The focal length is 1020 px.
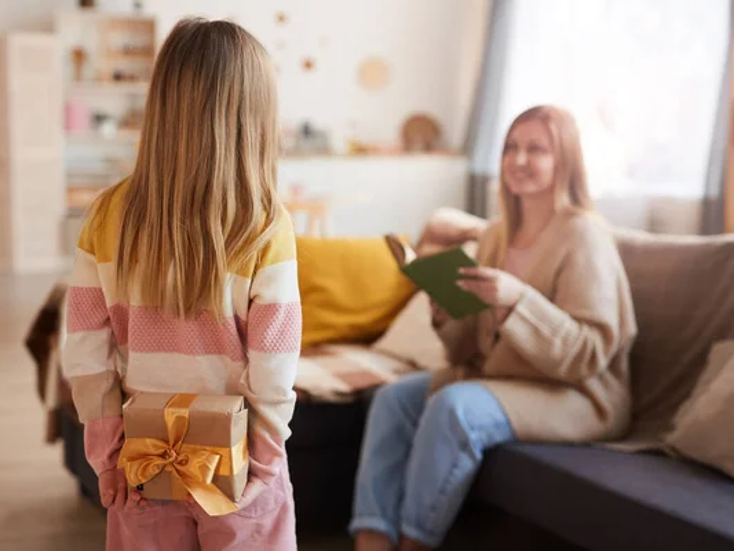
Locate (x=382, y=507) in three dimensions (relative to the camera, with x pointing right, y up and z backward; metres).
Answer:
(0.04, -0.55, -2.41)

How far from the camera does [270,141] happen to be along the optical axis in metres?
1.38

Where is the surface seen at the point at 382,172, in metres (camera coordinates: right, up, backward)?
(0.11, 0.74, -7.40)

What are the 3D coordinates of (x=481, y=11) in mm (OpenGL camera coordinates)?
(777, 1794, -6959)

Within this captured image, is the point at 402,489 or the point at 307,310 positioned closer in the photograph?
the point at 402,489

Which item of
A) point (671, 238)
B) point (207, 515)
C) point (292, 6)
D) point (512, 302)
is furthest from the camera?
point (292, 6)

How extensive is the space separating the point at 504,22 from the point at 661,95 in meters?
1.60

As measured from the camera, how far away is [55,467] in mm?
3502

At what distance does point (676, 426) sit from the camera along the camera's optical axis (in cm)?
229

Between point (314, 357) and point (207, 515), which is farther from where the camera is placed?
point (314, 357)

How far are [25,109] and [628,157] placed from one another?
4.68 meters

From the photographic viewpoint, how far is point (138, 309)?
137 cm

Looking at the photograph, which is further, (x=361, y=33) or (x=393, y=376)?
(x=361, y=33)

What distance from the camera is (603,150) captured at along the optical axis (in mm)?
5122

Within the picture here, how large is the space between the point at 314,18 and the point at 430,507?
6.15 meters

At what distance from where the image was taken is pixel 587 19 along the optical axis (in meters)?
5.47

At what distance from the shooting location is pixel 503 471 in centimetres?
229

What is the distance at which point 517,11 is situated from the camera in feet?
19.9

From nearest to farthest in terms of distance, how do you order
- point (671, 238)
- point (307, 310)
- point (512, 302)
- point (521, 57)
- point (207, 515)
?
1. point (207, 515)
2. point (512, 302)
3. point (671, 238)
4. point (307, 310)
5. point (521, 57)

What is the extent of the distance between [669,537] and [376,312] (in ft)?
4.85

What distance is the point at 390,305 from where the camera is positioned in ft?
10.8

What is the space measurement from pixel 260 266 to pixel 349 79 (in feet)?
22.3

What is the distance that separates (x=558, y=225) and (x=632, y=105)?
2943mm
